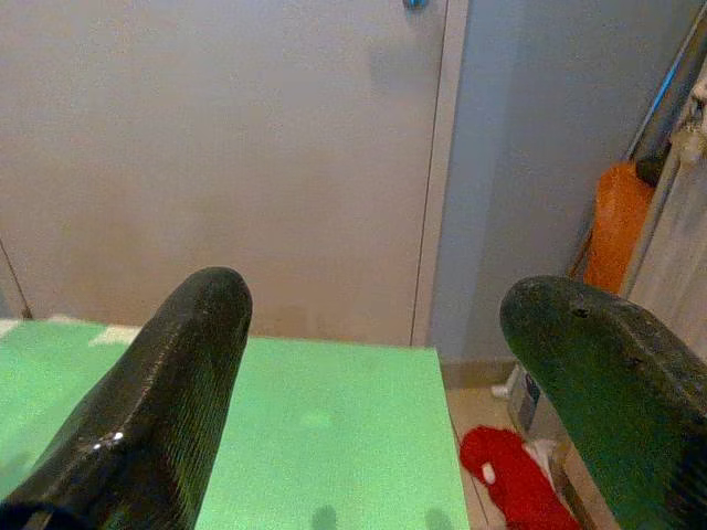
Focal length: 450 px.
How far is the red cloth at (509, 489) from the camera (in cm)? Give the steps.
Actual size: about 11.2 cm
Edges: (494, 500), (539, 470)
Apparent size = sqrt((539 - 494)^2 + (500 - 470)^2) = 54 px
Depth = focal length * actual size / apparent size = 450 * 11.2 / 54 = 93.3 cm
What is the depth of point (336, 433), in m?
0.380
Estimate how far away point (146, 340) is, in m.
0.069
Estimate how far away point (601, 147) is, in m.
0.867
